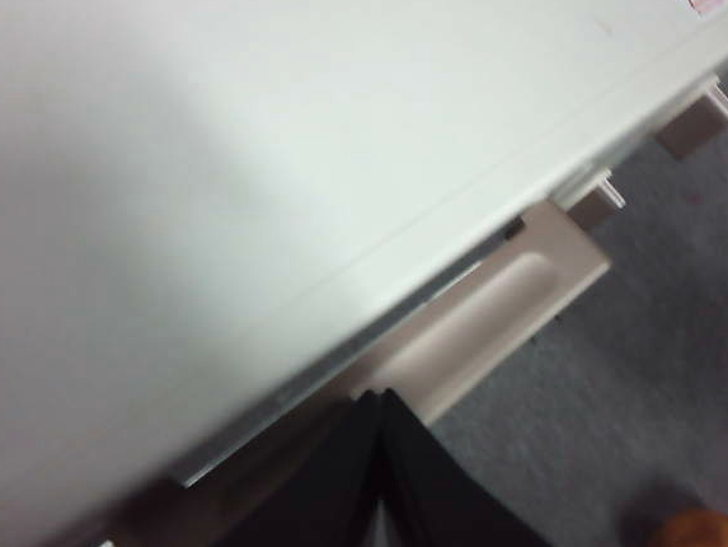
Between the surface at (x=0, y=103) and the handle at (x=498, y=318), which is further from where the shot was taken? Answer in JSON. Answer: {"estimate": "handle at (x=498, y=318)"}
distance camera the surface at (x=376, y=229)
(Unit: mm) Answer in JSON. Answer: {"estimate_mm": 126}
I'm wondering how far the handle at (x=498, y=318) is from the surface at (x=210, y=528). (Unit: mm) Answer in JSON. Answer: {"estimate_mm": 80}
How far does the surface at (x=173, y=59) lie from the point of view of this shot? (Unit: mm) Answer in JSON. Answer: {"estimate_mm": 131}
Report the depth value at the surface at (x=479, y=453). (Unit: mm) Answer in JSON. Answer: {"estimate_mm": 329}
What's the distance between the surface at (x=173, y=59) and the surface at (x=0, y=103)? (Unit: mm) Answer in JSON. Answer: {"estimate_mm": 36}
Looking from the camera, how much further away is the surface at (x=289, y=6) than the surface at (x=210, y=528)? (Unit: mm) Answer in JSON. Answer: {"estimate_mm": 24}
Distance from the surface at (x=289, y=6) to the surface at (x=479, y=453)? (Unit: mm) Answer in JSON. Answer: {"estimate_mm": 266}
